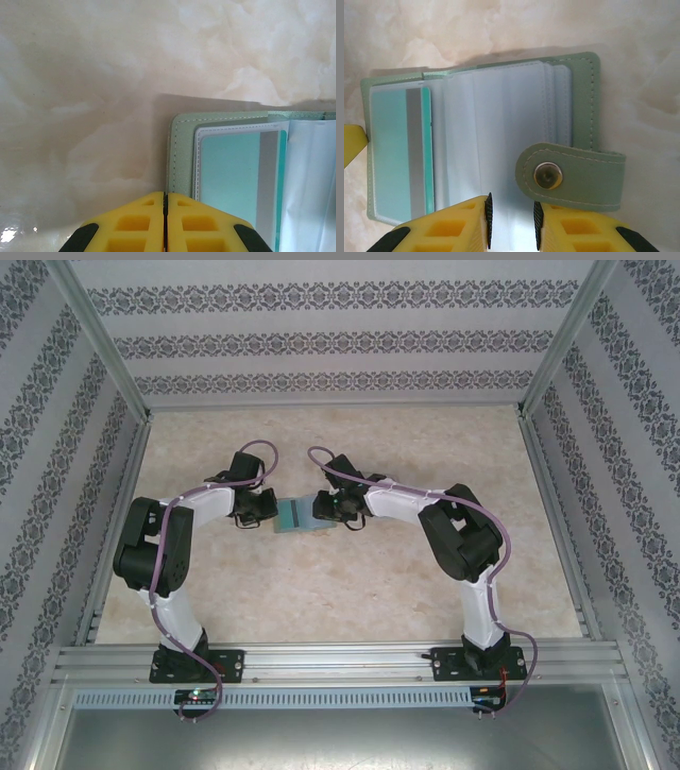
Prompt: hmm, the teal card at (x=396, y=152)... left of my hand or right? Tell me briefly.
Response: Left!

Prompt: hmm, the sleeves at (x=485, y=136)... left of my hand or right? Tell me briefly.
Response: Left!

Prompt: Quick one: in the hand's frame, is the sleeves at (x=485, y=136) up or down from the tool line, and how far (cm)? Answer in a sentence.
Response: The sleeves at (x=485, y=136) are 2.4 cm up.

